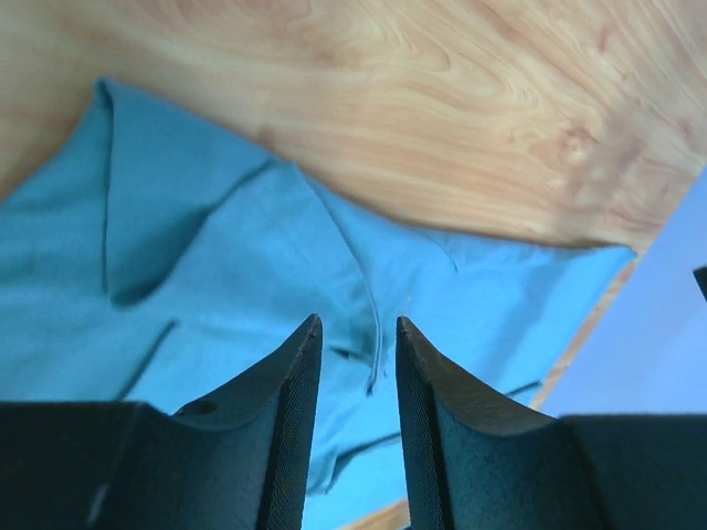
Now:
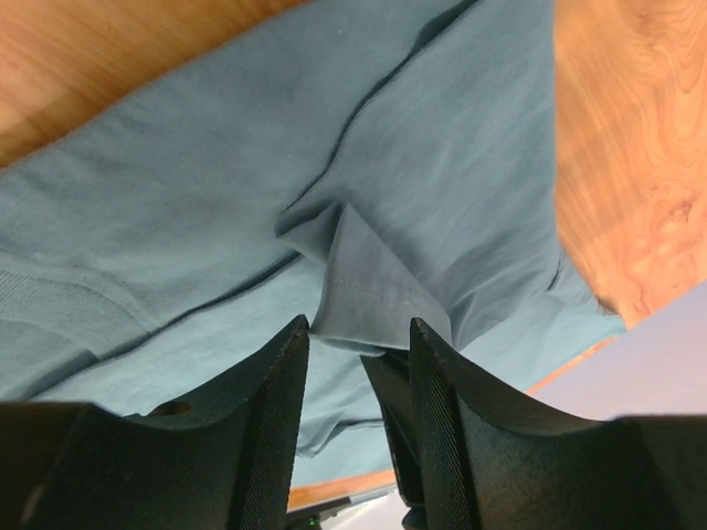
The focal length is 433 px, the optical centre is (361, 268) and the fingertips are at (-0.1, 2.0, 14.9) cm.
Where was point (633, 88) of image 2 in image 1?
[379, 98]
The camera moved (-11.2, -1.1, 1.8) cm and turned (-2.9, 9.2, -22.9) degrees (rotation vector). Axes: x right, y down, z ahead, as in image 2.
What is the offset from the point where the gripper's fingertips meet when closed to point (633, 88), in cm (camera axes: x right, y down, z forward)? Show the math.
In image 1: (379, 98)
Lens distortion: small
Without the rotation = (379, 98) rotated by (2.9, -9.2, 22.9) degrees = (381, 81)
Shift in x = 381 − 633 = -252 px
Pixels from centre = 381 − 361 = 20 px
Depth = (focal length × move right − pixels from centre × move ahead) ÷ shift = (433 × (-11.2) − 20 × 1.8) ÷ (-252) = (-4849.6 − 36) ÷ (-252) = -4885.6 ÷ (-252) = 19.4 cm
Right of the camera ≈ 12.4 cm
Down from the camera ≈ -8.2 cm
From the fingertips = (right, down, depth) − fingertips = (12.4, -8.2, 19.4) − (-0.1, 2.0, 14.9) = (12.5, -10.2, 4.5) cm
Is that point where the fingertips would close? no
